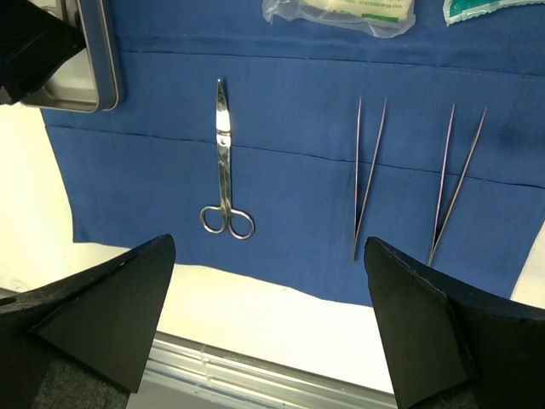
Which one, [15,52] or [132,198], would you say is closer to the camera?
[15,52]

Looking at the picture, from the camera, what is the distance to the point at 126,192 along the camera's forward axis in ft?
1.061

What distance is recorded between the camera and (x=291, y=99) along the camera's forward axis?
236 millimetres

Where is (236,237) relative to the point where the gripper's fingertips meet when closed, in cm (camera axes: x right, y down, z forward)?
(-3.4, 1.3, 15.6)

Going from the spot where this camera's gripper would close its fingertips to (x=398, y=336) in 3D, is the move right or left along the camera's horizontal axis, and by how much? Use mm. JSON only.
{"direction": "right", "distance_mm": 43}

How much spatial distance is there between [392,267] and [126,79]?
0.256 meters

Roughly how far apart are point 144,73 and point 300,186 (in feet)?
0.496

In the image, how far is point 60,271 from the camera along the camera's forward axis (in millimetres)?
420

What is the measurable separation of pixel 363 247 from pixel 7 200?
1.336ft

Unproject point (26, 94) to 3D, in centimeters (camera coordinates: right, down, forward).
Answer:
(-16.2, -7.0, 21.2)

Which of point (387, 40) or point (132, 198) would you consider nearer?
point (387, 40)

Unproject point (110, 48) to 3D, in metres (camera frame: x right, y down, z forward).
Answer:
(-0.128, -0.117, 0.251)

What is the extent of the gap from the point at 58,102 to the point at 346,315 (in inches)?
12.71

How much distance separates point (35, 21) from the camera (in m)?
0.216

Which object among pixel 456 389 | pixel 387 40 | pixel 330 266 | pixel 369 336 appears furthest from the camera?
pixel 369 336

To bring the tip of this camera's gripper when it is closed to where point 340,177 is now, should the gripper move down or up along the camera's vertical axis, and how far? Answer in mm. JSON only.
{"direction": "up", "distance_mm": 37}

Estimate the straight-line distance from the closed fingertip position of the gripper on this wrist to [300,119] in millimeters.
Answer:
122

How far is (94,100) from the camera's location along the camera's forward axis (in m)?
0.286

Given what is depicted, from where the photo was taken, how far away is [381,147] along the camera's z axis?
0.231 metres

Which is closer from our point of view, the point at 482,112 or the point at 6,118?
the point at 482,112

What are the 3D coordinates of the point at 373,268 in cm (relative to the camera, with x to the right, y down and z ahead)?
(3.8, 2.7, 13.5)

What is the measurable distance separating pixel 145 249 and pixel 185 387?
1.351 ft

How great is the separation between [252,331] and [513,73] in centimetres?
31.9

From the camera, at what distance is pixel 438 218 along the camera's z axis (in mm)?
240

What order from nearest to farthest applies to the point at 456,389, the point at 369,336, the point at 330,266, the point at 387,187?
the point at 456,389 < the point at 387,187 < the point at 330,266 < the point at 369,336

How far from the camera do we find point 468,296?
8.0 centimetres

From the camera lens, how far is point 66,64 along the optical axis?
0.280 metres
